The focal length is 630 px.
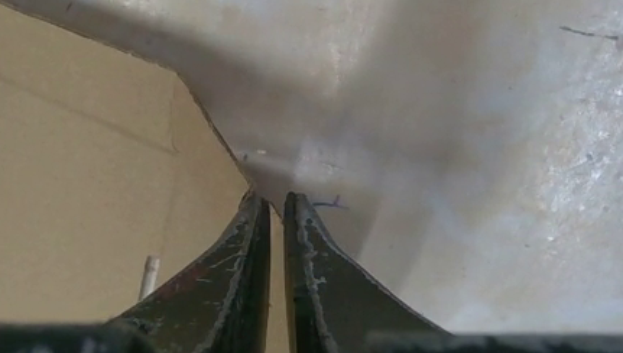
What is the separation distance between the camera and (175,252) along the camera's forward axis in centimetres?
19.8

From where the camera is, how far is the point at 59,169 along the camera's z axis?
0.20 m

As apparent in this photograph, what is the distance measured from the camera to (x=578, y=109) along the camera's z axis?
0.15 metres

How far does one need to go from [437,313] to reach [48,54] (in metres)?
0.13

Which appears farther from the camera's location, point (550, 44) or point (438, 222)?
point (438, 222)

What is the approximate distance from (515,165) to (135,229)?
0.12m

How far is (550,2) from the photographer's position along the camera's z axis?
139 mm

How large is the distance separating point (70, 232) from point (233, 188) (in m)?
0.06

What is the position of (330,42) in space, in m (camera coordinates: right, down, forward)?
(0.005, -0.034, 0.156)

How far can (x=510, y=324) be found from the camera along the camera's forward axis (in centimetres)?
17.8

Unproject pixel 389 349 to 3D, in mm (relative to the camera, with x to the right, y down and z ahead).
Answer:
(4, 9, 34)

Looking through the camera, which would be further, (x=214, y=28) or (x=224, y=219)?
(x=224, y=219)

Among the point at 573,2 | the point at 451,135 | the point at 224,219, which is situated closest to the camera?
the point at 573,2

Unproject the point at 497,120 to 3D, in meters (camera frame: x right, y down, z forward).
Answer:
(0.046, -0.014, 0.154)

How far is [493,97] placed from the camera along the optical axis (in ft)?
0.50

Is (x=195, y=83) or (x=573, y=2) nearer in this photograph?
(x=573, y=2)

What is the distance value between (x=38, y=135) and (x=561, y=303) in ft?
0.52

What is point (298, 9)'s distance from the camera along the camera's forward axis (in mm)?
155

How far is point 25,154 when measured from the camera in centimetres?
19.7

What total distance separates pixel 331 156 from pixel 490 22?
0.178 ft

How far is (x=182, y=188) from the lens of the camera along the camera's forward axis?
0.19 metres

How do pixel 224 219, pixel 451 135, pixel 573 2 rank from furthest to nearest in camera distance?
pixel 224 219
pixel 451 135
pixel 573 2

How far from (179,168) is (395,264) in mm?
68
